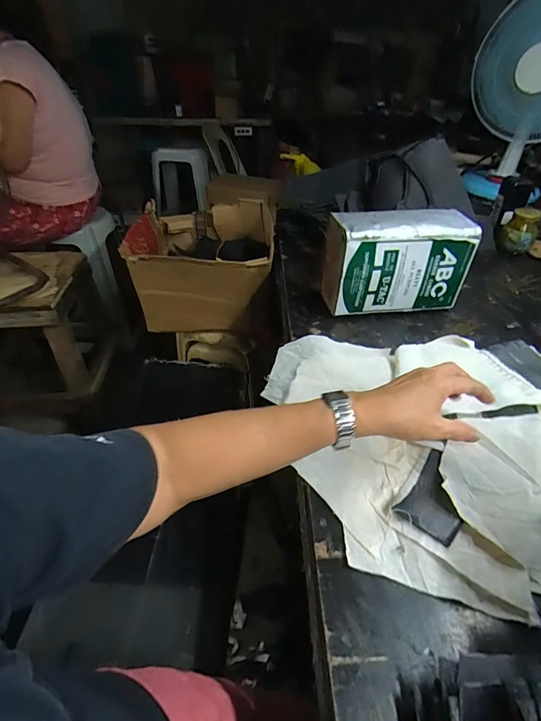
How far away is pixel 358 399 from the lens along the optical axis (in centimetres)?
38.0

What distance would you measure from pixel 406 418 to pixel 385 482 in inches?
4.33

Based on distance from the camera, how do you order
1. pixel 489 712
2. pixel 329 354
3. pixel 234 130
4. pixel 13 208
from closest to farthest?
1. pixel 489 712
2. pixel 329 354
3. pixel 13 208
4. pixel 234 130

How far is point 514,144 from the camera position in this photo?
53.30 inches

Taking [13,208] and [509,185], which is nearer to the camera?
[509,185]

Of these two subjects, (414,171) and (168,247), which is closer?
(414,171)

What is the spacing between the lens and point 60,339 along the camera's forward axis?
124.2cm

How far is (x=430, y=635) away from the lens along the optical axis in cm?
33.8

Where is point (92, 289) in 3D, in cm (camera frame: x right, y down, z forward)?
(-71.7, -28.8, 155.5)

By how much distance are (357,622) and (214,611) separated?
0.282 m

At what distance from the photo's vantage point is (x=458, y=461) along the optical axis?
0.429 meters

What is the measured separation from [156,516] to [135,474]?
0.245 feet

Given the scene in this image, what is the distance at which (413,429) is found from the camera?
370 mm

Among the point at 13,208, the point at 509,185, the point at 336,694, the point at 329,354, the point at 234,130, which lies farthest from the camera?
the point at 234,130

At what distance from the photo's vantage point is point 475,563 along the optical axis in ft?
1.219

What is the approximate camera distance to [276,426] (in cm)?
37.0

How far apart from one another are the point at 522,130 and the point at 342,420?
1478mm

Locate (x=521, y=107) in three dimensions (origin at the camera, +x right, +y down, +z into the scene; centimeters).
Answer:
(82.0, -82.6, 126.0)

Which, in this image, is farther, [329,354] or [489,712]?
[329,354]

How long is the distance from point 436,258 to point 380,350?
0.596ft

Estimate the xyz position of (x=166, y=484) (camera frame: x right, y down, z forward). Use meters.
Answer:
(-0.091, 0.109, 0.339)

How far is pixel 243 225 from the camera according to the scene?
3.909 ft
